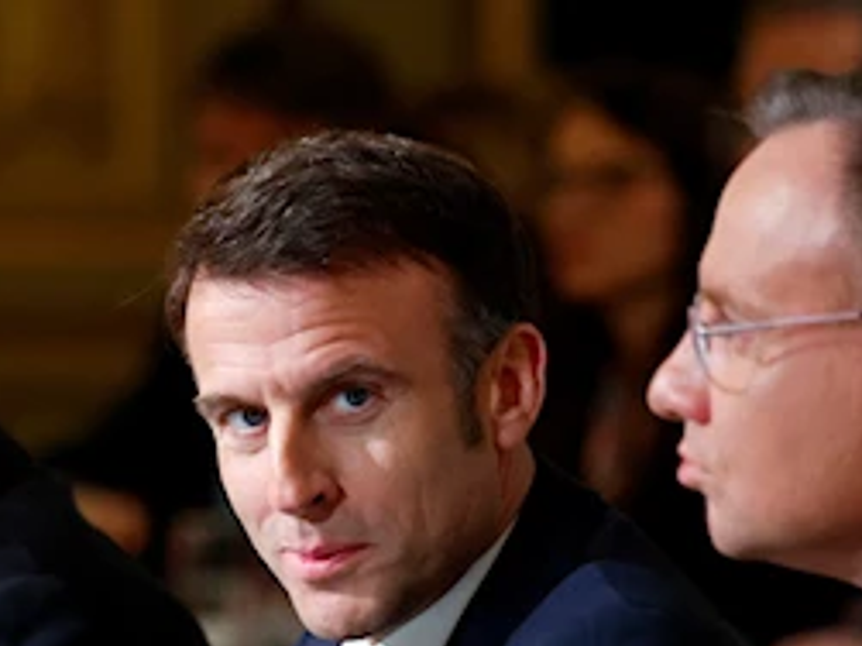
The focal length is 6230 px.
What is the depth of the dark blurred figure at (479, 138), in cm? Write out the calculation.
Opposite edges: (416, 106), (537, 200)
True size ≈ 29.9 cm
Size in the image = sqrt((537 - 416)^2 + (200 - 106)^2) = 153 px
Depth = focal length * true size / size in the image = 6230 * 29.9 / 153 = 1217.5 cm
